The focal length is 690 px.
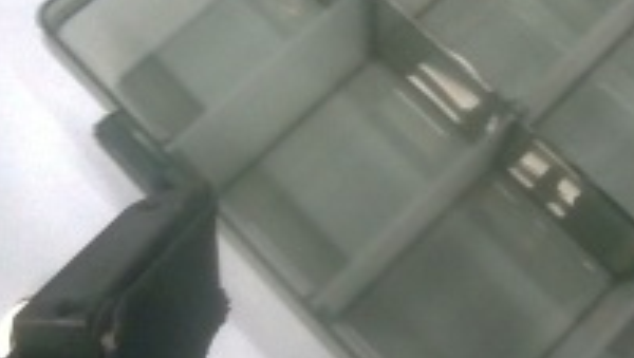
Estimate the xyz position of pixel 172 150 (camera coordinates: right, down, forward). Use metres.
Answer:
(-0.032, -0.006, 0.158)

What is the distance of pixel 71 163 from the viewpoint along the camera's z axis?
0.673 feet

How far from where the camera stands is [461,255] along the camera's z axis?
185mm

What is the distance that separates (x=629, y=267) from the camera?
0.539 feet

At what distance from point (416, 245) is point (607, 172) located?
2.28 inches

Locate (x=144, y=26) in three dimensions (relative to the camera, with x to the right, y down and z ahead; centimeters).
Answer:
(-4.8, -4.3, 20.0)

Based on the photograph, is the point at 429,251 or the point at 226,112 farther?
the point at 429,251

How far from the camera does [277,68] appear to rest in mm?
165

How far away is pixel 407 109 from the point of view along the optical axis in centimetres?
19.8

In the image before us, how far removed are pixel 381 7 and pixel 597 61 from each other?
2.80 inches

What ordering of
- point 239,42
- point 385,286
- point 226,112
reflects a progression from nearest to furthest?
point 226,112 < point 385,286 < point 239,42

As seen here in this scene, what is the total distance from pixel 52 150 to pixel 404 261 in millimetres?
106

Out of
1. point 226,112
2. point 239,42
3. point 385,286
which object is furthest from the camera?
point 239,42

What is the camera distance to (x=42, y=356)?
0.217ft

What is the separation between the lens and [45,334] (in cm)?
6.6

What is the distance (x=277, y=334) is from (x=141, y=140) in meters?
0.062

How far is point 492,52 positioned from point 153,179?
104 mm

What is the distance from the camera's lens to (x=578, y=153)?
0.190 metres

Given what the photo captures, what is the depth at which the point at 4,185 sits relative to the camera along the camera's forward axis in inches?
8.08

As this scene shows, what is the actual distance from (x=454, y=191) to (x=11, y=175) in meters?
0.126

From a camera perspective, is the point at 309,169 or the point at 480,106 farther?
the point at 309,169

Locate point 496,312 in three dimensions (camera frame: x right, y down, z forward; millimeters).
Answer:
(48, 36, 180)

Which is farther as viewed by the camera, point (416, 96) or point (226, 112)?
point (416, 96)
